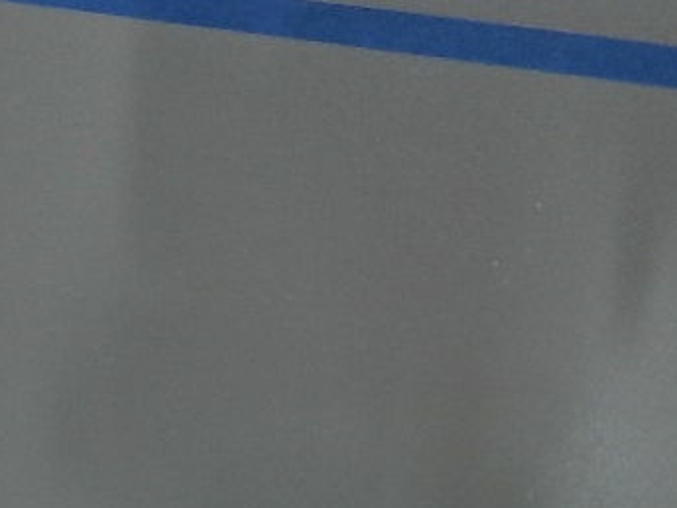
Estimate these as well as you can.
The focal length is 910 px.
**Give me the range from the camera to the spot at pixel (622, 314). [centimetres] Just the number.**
23.0

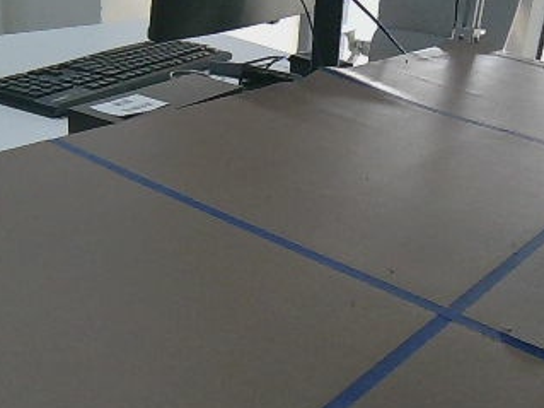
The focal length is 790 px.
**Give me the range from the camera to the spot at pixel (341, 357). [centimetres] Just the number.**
44.8

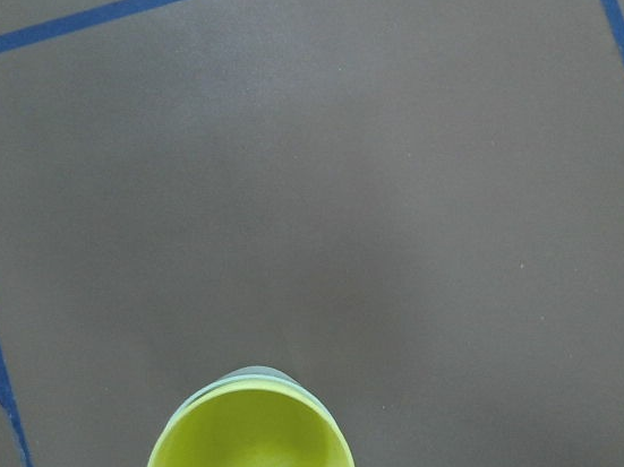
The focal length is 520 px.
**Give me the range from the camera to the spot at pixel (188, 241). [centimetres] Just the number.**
29.6

